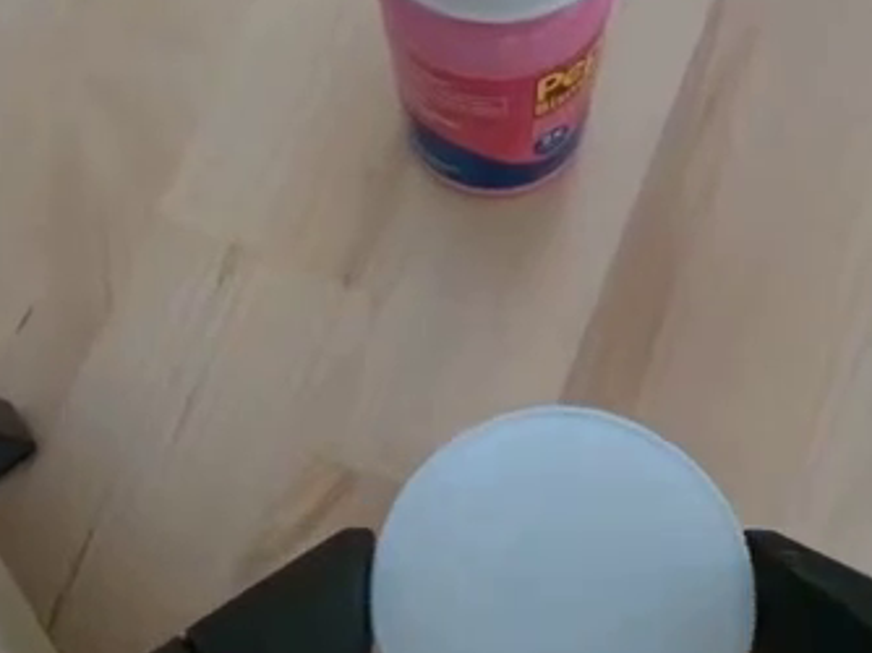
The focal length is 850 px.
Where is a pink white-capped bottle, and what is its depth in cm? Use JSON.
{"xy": [497, 3], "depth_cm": 11.5}
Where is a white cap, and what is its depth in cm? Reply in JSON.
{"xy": [560, 575], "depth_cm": 9.9}
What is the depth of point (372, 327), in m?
0.171
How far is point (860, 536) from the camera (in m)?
0.163
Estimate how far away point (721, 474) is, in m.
0.166
